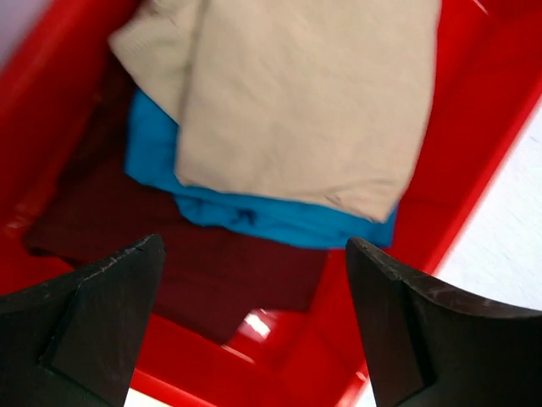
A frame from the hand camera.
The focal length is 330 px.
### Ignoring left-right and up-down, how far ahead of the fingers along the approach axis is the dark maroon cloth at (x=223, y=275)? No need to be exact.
0.04 meters.

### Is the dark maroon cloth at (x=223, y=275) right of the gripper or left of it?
For the dark maroon cloth at (x=223, y=275), it's left.

